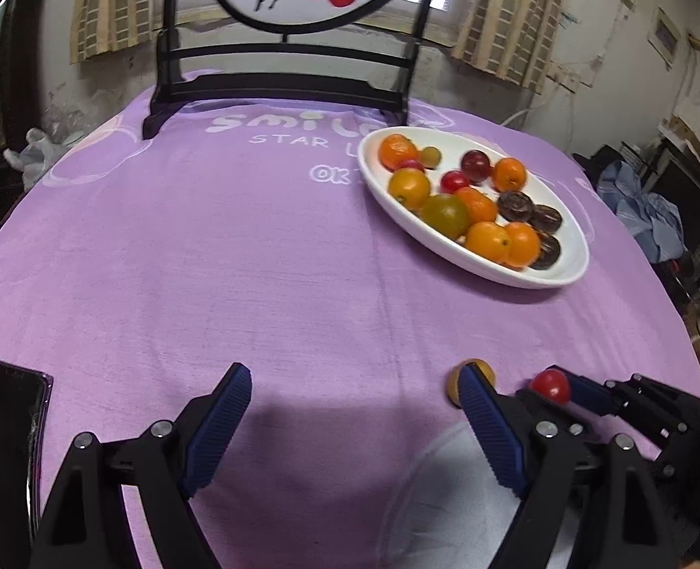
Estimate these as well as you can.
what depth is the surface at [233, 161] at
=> About 267 mm
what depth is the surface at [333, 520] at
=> About 108 mm
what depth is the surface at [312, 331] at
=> About 171 mm
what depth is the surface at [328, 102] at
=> About 371 mm
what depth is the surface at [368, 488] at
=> About 121 mm
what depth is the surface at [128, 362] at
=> About 133 mm
